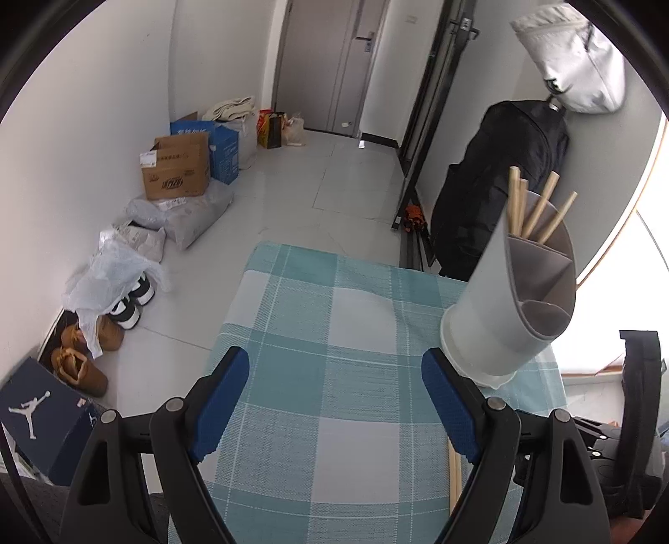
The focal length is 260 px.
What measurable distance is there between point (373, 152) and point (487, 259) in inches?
80.15

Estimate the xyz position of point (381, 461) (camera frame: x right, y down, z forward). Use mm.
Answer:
(38, 143, 173)

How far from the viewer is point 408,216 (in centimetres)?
113.9

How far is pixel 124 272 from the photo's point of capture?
566 mm

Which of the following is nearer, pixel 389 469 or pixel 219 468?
pixel 219 468

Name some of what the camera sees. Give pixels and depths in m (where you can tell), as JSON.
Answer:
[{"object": "holder", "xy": [488, 300], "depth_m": 0.188}, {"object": "brown cardboard box", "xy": [176, 170], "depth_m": 0.763}, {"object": "blue carton", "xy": [224, 147], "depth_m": 0.998}, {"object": "dark blue shoe box", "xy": [40, 414]}]

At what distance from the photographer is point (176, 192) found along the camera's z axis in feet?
2.715

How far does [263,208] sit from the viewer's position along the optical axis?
109.7 cm

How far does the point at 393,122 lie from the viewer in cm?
198.5

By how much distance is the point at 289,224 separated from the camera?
1046 mm

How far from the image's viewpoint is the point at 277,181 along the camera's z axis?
1290mm

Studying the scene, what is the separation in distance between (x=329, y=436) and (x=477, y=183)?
1.694 ft

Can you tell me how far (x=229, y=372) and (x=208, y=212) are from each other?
3.218ft

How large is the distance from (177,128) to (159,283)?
75.0 cm

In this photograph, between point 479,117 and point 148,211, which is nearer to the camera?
point 479,117

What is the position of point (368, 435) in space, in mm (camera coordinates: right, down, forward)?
(28, 125, 188)

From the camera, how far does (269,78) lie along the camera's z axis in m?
1.696

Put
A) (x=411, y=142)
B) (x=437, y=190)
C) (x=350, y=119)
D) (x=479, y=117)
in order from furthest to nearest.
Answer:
(x=350, y=119)
(x=411, y=142)
(x=437, y=190)
(x=479, y=117)
